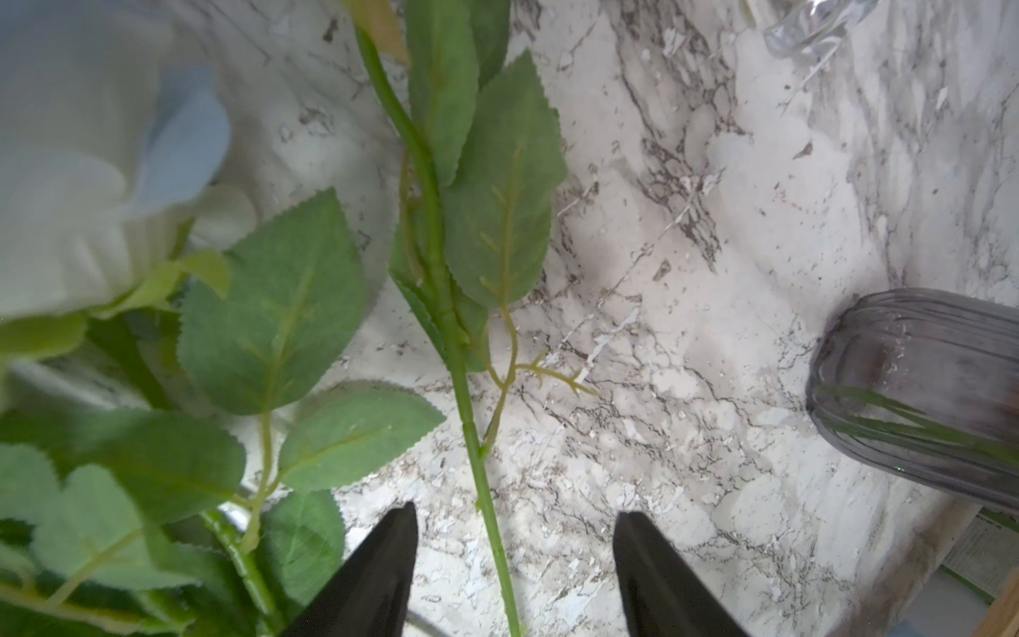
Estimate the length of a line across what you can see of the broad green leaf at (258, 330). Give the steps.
Real span: about 5.1 cm
Opposite edges: (200, 388), (352, 240)
Span in pixels = sqrt((352 - 200)^2 + (388 - 240)^2) = 212 px
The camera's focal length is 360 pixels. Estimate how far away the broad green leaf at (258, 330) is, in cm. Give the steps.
Distance = focal length * real span / span in pixels = 360 * 5.1 / 212 = 8.7 cm
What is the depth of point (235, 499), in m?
0.113
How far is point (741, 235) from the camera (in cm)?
17.6
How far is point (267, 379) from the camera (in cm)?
9.6
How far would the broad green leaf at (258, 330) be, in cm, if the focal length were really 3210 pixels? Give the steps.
Distance = focal length * real span / span in pixels = 3210 * 5.1 / 212 = 77.2 cm
